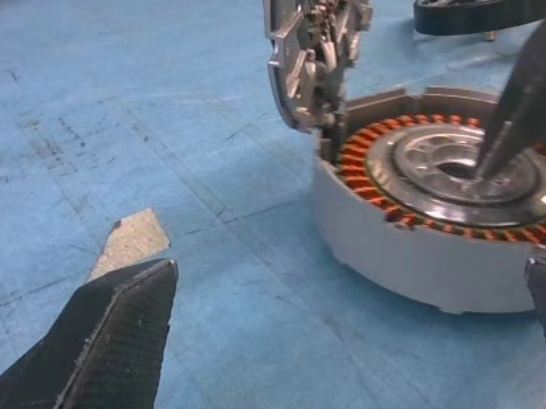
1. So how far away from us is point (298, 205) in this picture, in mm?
191 millimeters
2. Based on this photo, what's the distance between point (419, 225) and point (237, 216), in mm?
71 millimeters
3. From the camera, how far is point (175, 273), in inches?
4.0 inches
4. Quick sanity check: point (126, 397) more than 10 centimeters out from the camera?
No
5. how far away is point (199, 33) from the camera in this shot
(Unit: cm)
32.2 centimeters
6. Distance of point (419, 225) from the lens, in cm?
13.8 centimeters
